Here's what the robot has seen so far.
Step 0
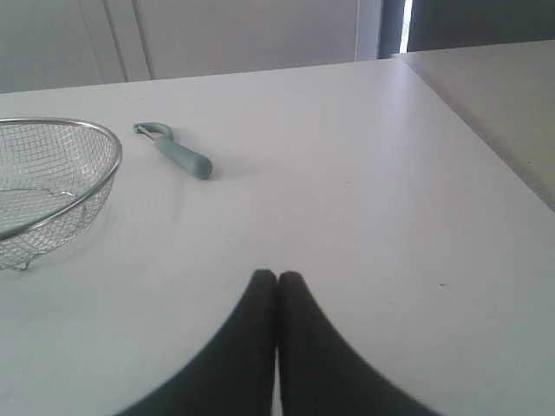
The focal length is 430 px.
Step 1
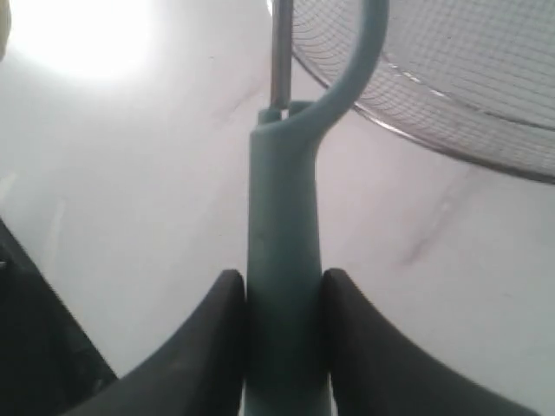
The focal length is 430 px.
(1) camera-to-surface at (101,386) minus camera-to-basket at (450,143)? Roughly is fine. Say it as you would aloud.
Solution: One hundred thirty-eight millimetres.
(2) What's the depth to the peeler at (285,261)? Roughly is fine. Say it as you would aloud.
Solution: One hundred two millimetres.
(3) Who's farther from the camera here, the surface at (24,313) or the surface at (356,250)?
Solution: The surface at (24,313).
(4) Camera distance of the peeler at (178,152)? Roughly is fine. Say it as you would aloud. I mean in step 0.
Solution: Four hundred sixty-seven millimetres.
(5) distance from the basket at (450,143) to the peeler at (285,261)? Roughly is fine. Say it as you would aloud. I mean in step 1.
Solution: One hundred forty millimetres.
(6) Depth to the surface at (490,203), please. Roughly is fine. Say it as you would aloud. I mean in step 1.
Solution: Two hundred fifty-two millimetres.
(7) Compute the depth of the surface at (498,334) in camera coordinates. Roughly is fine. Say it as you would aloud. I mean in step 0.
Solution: Two hundred seventy-five millimetres.
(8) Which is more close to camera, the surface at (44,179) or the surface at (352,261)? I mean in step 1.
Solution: The surface at (352,261).
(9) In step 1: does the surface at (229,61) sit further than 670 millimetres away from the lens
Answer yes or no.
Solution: No.
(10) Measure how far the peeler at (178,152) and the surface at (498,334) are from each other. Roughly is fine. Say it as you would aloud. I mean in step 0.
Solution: Three hundred forty-two millimetres.
